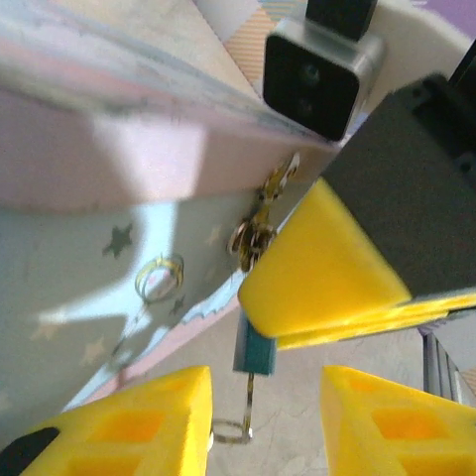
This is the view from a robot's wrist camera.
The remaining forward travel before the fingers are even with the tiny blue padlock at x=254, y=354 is 0.9 cm.
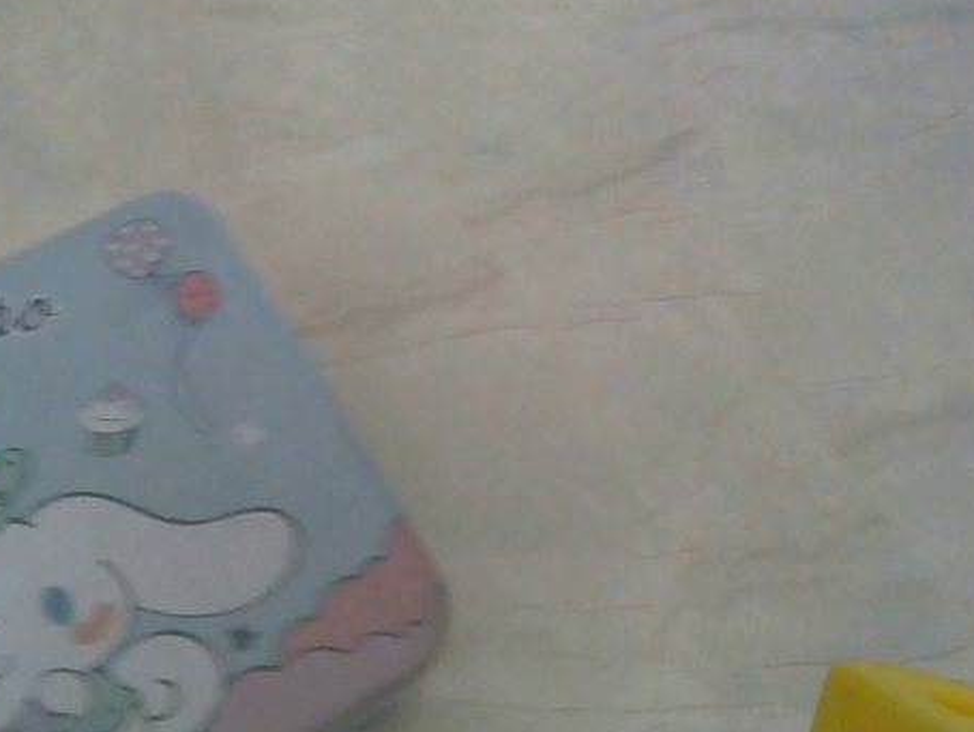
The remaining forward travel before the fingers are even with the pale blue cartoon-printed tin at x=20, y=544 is 7.0 cm.
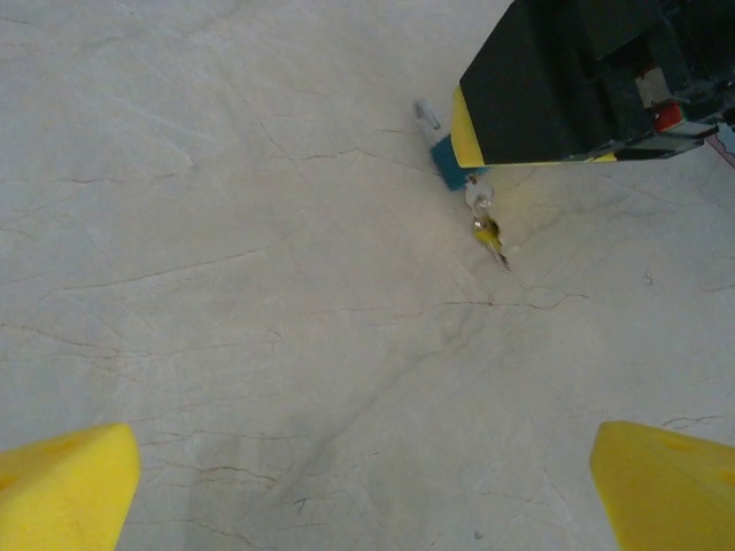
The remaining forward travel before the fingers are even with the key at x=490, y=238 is 14.2 cm.
